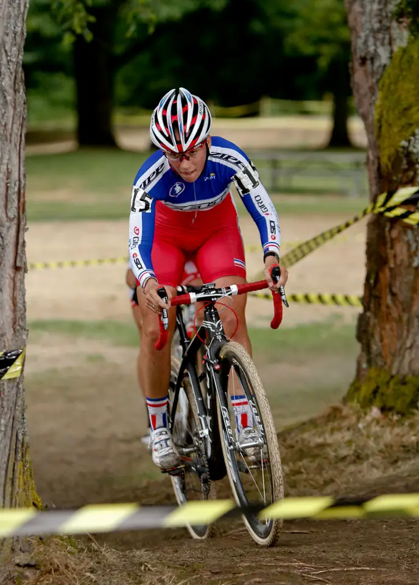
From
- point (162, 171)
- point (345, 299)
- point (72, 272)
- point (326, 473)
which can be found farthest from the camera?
point (72, 272)

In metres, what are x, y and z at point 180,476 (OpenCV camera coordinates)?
(-0.17, 1.09, 10.48)

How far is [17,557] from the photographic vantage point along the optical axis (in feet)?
25.5

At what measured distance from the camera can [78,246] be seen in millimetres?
30516

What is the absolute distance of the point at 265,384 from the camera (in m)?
16.1

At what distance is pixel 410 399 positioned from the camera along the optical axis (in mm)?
12273

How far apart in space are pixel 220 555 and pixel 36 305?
1521 cm

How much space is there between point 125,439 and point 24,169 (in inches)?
238

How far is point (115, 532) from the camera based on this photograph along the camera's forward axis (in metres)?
10.9

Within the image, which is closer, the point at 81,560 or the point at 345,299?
the point at 81,560

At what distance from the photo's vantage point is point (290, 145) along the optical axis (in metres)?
79.1

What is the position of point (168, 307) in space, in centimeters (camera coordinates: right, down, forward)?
(-20, 7, 846)

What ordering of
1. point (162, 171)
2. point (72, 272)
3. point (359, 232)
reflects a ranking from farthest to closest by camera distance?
point (359, 232) → point (72, 272) → point (162, 171)

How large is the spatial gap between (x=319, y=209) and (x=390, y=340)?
29.2 metres

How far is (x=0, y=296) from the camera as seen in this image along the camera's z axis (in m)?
7.85

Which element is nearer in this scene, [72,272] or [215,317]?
[215,317]

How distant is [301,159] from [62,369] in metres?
35.2

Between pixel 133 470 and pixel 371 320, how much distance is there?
6.62ft

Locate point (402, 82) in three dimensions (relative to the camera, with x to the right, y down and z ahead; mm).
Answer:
(1305, -1416, 11961)

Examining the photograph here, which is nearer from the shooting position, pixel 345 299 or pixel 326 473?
pixel 326 473

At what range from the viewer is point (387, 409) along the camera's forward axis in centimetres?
1244

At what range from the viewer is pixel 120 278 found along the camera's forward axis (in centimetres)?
2645

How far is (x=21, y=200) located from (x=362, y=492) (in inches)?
136
